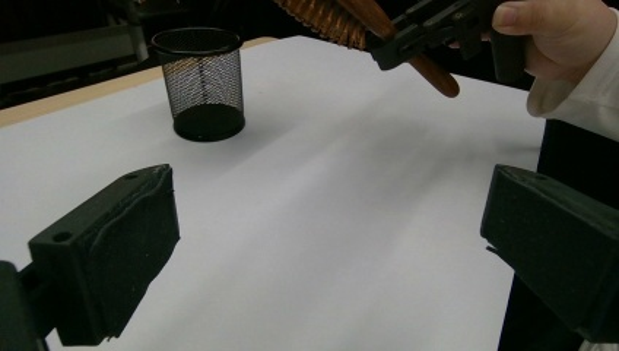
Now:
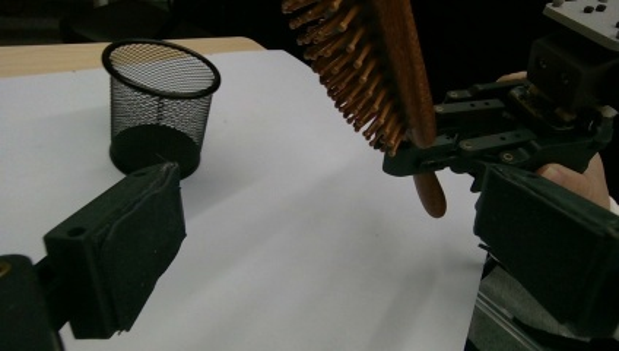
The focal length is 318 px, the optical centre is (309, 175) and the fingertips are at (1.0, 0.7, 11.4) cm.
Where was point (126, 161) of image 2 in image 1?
[187, 131]
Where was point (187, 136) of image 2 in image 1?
[230, 106]
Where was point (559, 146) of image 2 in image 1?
out of view
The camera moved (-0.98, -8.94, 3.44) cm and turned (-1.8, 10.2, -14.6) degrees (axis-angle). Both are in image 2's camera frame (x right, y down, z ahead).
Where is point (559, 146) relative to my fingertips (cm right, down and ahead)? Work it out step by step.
In image 1: out of view, so can't triangulate
Estimated depth ≈ 18.5 cm
Right of the camera ≈ 14.8 cm
Down from the camera ≈ -1.7 cm
From the fingertips = (right, down, depth) − fingertips = (14.8, -1.7, 18.5) − (1.0, 0.7, 11.4) = (13.8, -2.4, 7.1) cm
Is that point where the fingertips would close? no
